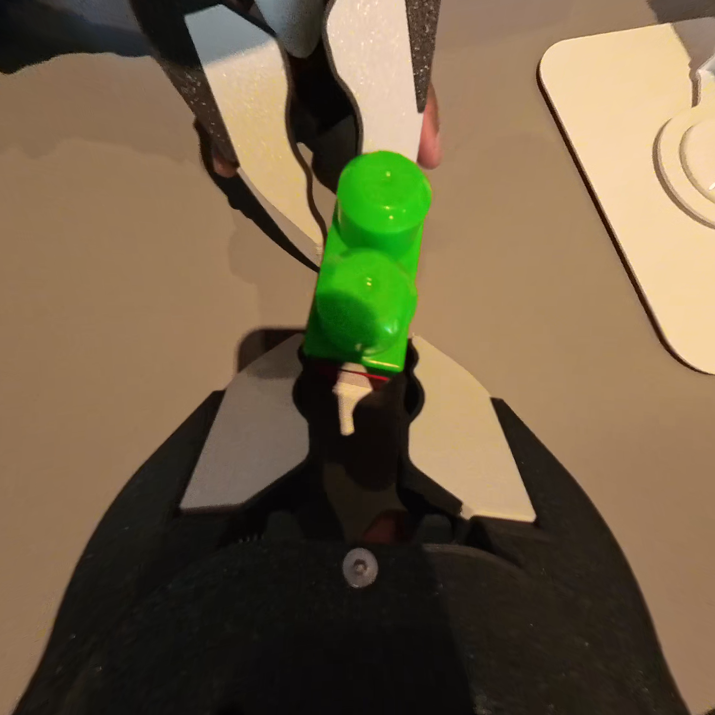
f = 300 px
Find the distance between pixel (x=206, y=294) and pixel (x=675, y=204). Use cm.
27.2 cm
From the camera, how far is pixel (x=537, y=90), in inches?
7.5 in
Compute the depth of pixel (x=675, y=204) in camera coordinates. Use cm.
17.7 cm
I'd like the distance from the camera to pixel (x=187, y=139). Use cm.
16.6 cm
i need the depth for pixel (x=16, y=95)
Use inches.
6.4 in
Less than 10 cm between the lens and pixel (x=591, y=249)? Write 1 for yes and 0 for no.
0
